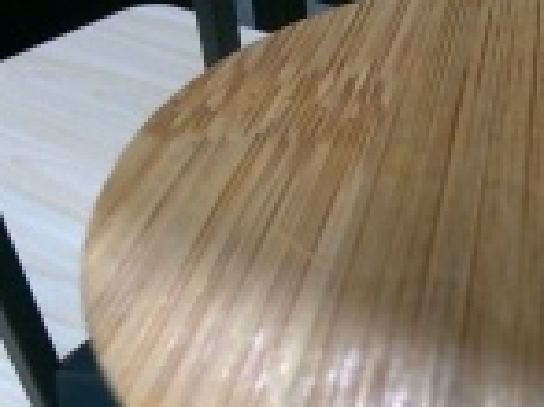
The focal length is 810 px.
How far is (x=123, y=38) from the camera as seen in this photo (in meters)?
0.553

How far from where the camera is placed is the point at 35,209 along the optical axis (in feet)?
1.326

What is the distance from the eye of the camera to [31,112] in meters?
0.481

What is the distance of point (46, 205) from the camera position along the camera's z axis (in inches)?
15.95

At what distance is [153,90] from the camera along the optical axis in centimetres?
48.9

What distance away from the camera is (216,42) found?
0.938 ft

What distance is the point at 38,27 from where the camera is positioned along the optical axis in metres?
1.476

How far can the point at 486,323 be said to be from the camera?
60 mm

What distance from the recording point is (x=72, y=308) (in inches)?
13.49
